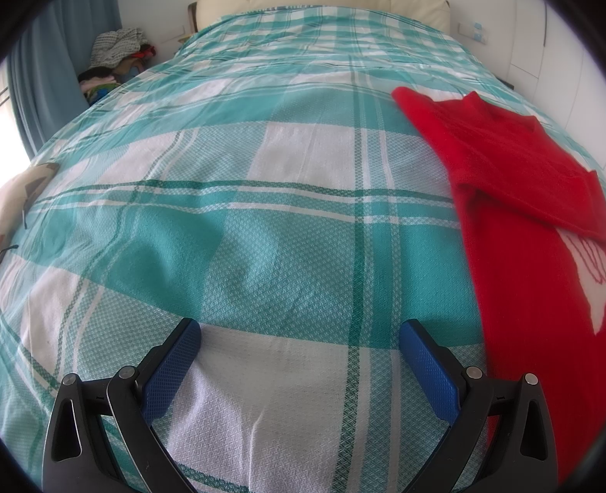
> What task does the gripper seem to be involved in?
It seems to be handling or folding a red garment on a bed.
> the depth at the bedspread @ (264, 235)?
12.8cm.
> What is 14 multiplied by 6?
Eighty-four
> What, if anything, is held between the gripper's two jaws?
Nothing is held between the jaws, which are open.
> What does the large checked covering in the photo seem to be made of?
It seems to be made of woven fabric.
